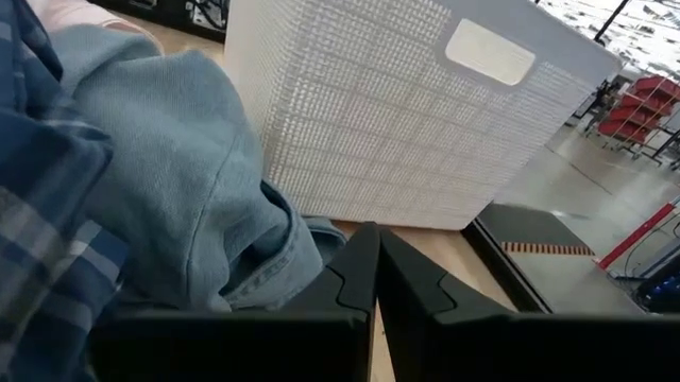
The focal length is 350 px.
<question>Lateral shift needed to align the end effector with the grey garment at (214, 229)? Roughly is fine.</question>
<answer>left: 0.07 metres</answer>
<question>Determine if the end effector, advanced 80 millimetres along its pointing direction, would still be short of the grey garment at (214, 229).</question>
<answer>no</answer>
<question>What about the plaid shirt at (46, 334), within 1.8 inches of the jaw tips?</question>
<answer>no</answer>
